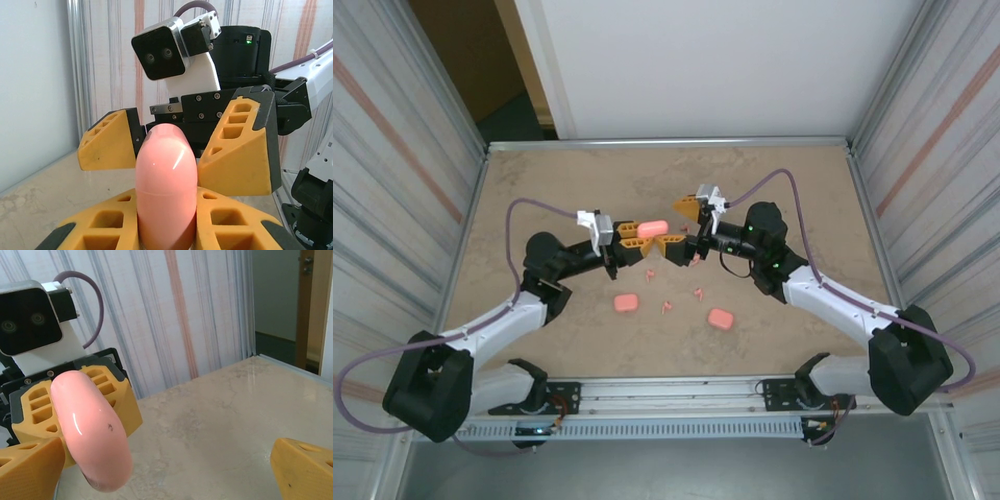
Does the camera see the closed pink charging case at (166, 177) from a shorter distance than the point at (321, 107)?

Yes

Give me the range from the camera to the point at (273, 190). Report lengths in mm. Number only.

99

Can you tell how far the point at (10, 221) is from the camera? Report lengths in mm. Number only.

453

